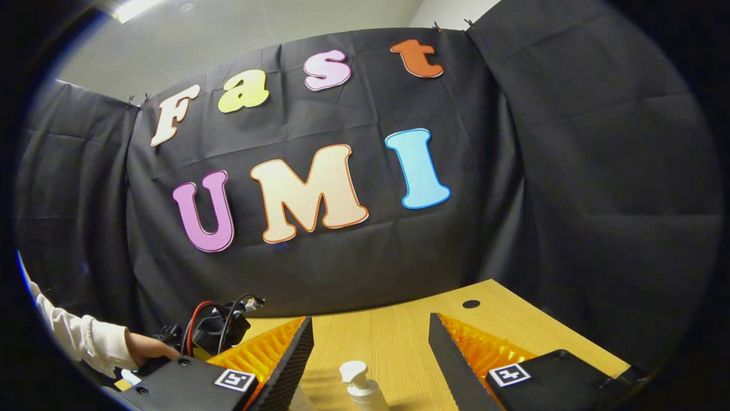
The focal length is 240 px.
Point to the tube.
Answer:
(305, 406)

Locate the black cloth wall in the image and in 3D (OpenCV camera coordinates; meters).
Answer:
(563,200), at (0.726, -0.031, 0.645)

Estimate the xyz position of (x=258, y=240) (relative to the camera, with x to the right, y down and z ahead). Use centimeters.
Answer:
(-37.1, 13.6, 75.9)

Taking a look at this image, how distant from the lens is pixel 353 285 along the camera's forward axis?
0.78 metres

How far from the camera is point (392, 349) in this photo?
1.685 feet

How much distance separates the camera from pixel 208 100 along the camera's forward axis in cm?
81.6

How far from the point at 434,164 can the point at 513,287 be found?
2.199 feet

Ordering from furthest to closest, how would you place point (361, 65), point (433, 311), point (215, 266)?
point (361, 65) → point (215, 266) → point (433, 311)

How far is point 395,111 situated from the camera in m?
0.84

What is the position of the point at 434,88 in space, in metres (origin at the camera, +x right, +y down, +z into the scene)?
(0.287, -0.562, 0.858)

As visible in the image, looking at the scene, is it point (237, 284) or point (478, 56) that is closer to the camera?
point (237, 284)

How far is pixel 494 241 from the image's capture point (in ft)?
2.66

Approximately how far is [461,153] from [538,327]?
702mm

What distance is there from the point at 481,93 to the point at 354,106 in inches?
21.92

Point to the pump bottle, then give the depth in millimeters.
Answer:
(366, 393), 213 millimeters

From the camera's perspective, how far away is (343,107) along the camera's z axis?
84.3 cm

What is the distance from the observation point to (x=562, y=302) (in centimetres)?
61.8

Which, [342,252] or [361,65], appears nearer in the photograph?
[342,252]

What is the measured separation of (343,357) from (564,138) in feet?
3.54

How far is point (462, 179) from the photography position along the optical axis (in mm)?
795
